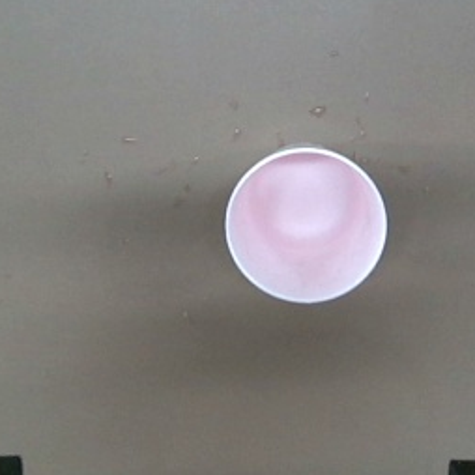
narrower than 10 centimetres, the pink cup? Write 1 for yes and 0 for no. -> 1
